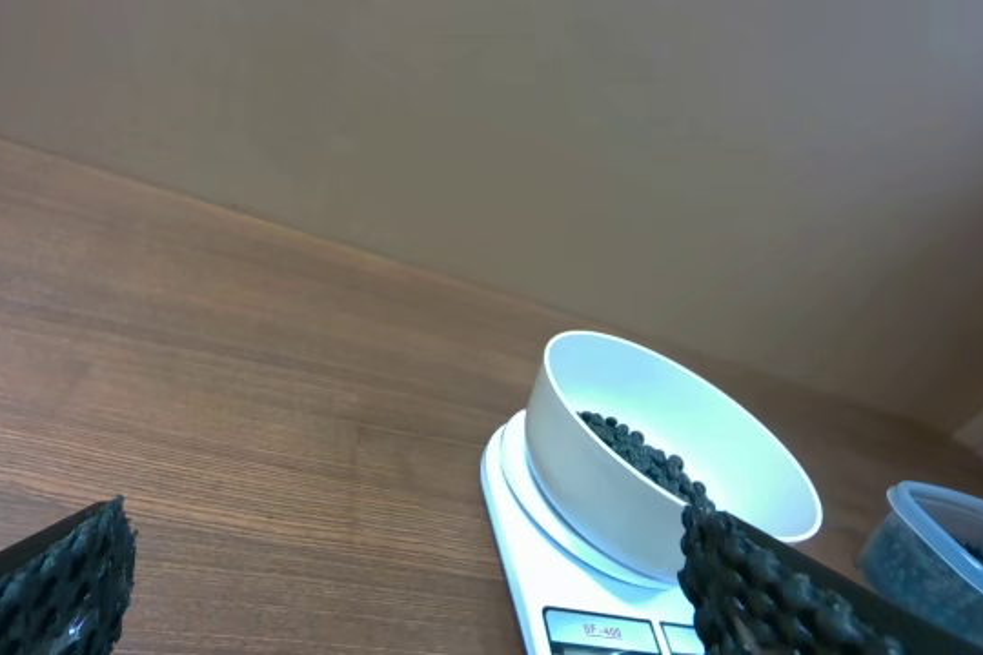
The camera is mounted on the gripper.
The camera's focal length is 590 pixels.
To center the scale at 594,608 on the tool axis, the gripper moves 8.9 cm to the right and 18.7 cm down.
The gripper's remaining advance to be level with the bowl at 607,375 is 27.5 cm.
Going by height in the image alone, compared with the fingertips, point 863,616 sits lower.
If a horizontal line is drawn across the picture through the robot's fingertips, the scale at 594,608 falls below it.
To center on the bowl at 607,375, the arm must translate right.
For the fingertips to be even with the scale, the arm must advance 13.6 cm.
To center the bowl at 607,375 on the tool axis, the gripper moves 12.6 cm to the right and 13.2 cm down.
